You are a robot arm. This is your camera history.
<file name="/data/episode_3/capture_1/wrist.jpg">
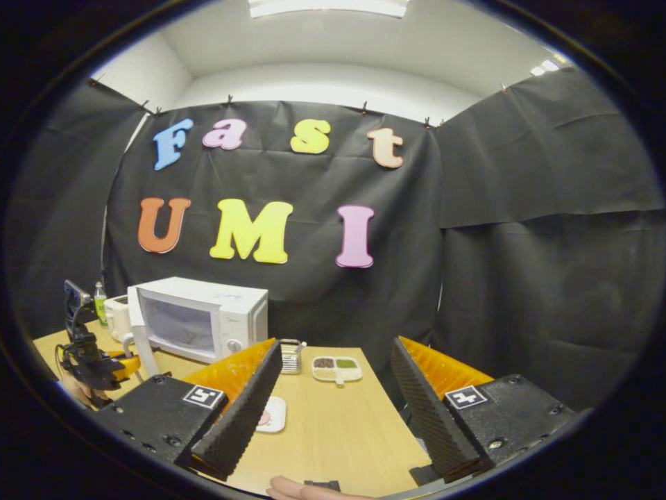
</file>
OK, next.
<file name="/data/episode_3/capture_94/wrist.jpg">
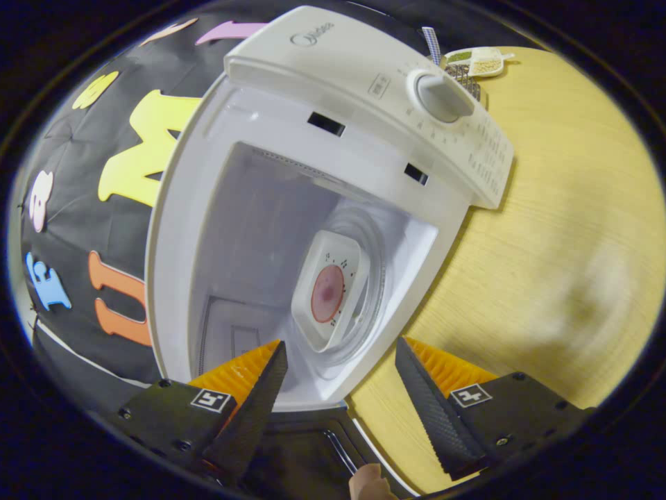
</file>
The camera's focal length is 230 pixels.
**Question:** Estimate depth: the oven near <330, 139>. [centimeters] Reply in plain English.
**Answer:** Somewhere near 12.2 cm.

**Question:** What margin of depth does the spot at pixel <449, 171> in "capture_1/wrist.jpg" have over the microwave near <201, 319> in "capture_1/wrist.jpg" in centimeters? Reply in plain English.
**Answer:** Looks like 33.0 cm.

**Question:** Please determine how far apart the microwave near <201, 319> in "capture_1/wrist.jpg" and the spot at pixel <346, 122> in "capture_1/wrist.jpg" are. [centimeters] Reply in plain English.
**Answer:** My estimate is 122.6 cm.

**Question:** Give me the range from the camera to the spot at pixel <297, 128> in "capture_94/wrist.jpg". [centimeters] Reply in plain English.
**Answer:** I'd estimate 11.3 cm.

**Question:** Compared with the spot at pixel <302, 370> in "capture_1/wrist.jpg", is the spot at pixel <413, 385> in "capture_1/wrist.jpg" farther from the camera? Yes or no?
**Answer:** no

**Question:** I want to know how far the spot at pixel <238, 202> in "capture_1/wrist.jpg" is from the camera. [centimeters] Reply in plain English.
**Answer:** Depth: 94.1 cm.

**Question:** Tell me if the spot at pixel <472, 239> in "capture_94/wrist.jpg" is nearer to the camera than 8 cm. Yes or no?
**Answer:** no

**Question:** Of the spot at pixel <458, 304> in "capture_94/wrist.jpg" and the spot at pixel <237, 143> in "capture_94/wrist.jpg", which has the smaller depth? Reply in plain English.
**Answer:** Closer: the spot at pixel <237, 143> in "capture_94/wrist.jpg"

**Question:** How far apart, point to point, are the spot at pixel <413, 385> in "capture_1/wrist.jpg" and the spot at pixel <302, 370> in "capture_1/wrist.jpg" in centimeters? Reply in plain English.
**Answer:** Roughly 66.7 cm in a straight line.

